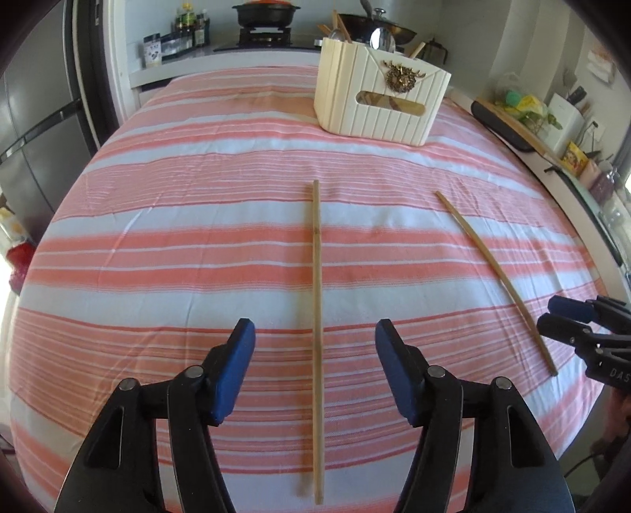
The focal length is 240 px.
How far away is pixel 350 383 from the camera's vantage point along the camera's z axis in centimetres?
12.2

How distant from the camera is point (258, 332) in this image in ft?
0.437

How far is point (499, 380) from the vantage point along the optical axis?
6.2cm

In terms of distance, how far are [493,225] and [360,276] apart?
19.5 centimetres

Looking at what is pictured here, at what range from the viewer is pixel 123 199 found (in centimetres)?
17.9

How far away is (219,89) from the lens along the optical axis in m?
0.360

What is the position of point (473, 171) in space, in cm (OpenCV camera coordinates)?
(24.3, -13.7, 29.3)

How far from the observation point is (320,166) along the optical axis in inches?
9.13

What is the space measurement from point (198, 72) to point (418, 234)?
0.690m

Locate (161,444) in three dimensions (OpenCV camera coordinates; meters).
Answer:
(-0.082, 0.098, 0.083)

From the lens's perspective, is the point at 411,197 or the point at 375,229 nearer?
the point at 375,229

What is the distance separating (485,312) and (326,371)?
0.446ft

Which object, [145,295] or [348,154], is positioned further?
[348,154]

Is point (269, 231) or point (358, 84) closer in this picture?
point (269, 231)

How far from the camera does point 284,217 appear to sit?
18.5 centimetres

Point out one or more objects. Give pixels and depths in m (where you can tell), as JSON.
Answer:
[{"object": "cutting board", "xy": [512, 126]}, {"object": "cream utensil caddy", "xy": [380, 105], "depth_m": 0.247}, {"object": "pot", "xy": [264, 12]}]

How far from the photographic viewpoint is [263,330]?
5.28 inches

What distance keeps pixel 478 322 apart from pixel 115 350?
25.5 cm
